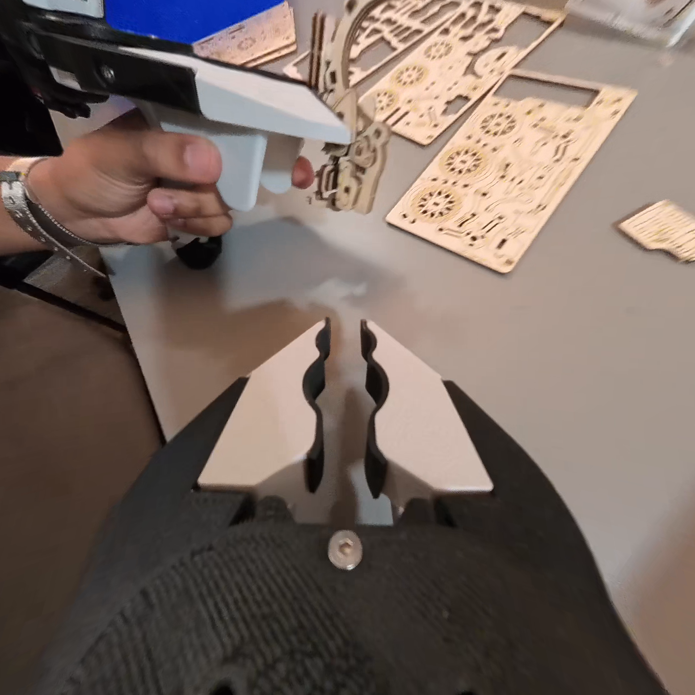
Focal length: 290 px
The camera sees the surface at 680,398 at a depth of 5.4 inches.
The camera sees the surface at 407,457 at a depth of 2.7 inches.
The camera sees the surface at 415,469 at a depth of 2.6 inches.
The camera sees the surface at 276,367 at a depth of 3.9 inches.
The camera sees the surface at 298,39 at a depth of 12.7 inches.
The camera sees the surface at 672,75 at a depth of 7.8 inches.
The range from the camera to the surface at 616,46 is 8.6 inches.
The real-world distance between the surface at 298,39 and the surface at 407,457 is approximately 17.7 inches.
